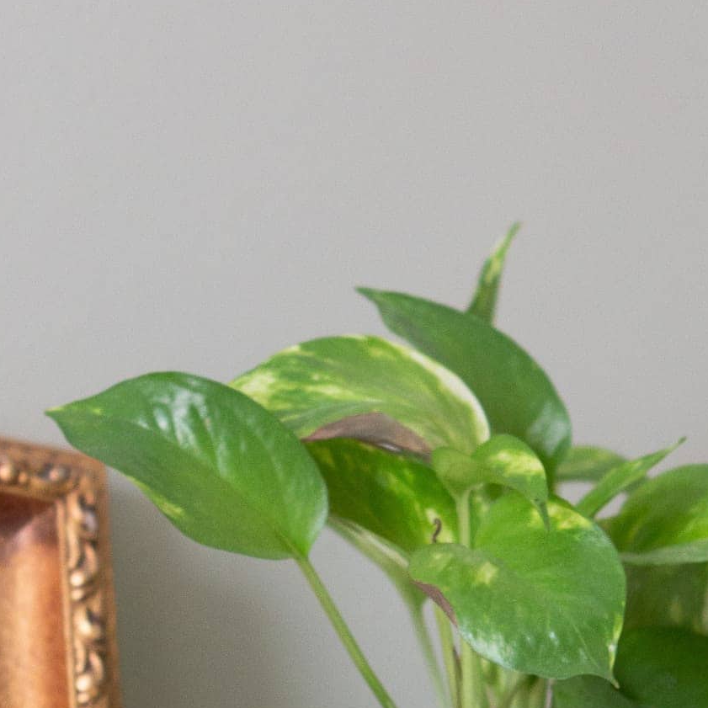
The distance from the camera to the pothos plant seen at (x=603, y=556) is 0.762 m.
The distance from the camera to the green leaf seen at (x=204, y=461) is 0.793 m.
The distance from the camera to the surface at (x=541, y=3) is 1.135 m.
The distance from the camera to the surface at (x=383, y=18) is 1.082 m.
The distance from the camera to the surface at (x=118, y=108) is 1.004 m.
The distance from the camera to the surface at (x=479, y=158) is 1.102 m.
